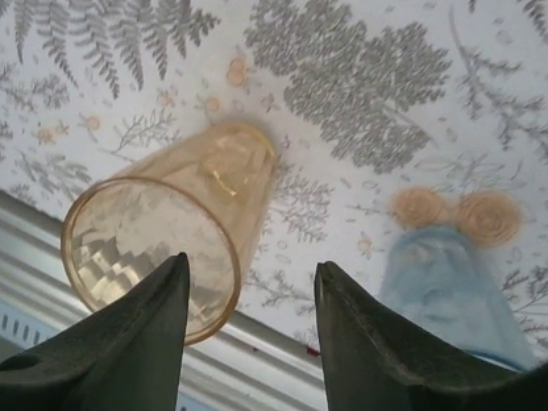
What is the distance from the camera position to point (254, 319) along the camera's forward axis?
39.4 cm

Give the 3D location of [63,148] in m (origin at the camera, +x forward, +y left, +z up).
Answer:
(0.369, 0.152, 0.041)

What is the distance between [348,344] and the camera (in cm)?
9.6

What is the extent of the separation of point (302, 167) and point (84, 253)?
0.16 meters

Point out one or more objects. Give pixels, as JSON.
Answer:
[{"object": "orange glass", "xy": [169, 225]}, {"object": "blue glass", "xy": [445, 291]}]

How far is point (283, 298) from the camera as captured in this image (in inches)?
14.96

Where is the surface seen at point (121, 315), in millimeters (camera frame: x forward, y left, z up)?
(98, 29, -21)

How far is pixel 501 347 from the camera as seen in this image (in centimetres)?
21.1

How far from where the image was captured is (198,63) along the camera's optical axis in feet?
1.06

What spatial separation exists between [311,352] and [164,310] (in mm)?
307

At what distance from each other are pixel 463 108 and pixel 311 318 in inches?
7.06

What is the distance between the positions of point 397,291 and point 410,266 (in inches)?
0.79

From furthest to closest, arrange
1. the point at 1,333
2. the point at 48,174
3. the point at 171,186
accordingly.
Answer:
the point at 1,333, the point at 48,174, the point at 171,186

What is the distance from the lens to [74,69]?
342 mm

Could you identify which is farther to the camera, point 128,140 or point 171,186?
point 128,140

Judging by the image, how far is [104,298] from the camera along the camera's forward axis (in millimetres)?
234

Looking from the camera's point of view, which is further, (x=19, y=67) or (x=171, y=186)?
(x=19, y=67)

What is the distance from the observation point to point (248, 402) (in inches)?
16.87
